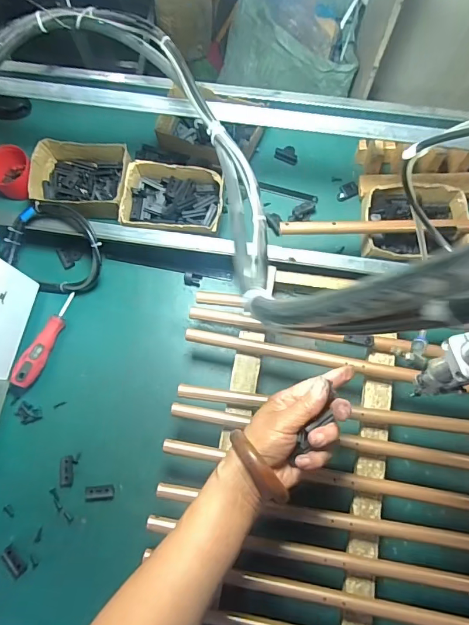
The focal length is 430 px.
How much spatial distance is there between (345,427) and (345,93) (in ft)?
2.22

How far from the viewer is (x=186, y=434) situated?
569mm

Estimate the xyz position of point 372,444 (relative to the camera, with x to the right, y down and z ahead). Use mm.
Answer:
(159, 153, 490)

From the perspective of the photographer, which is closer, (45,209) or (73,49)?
(45,209)

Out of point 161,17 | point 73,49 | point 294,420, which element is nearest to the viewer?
point 294,420

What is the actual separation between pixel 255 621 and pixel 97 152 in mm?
638

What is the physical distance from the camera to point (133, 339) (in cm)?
61.1

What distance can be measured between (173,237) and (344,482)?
37.9 cm

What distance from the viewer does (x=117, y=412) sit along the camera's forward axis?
583 millimetres

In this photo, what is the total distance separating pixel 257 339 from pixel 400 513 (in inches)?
10.96

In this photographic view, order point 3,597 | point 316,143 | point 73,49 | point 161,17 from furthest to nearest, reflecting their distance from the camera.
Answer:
point 161,17, point 73,49, point 316,143, point 3,597

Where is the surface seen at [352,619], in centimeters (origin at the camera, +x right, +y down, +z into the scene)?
(12.9, 33.5, 46.4)

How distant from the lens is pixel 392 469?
54.7 cm

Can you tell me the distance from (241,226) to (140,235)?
0.843 ft

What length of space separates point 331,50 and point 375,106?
355 millimetres

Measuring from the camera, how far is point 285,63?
855mm

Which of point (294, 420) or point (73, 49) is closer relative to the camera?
point (294, 420)

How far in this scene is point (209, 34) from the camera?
1586 millimetres

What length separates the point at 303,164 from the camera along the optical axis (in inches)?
25.84

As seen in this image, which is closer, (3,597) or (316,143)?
(3,597)

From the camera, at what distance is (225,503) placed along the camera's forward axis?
1.236 feet

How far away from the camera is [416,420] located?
1.633ft

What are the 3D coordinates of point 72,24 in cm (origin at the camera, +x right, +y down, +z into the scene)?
(-18.1, -32.3, 47.7)
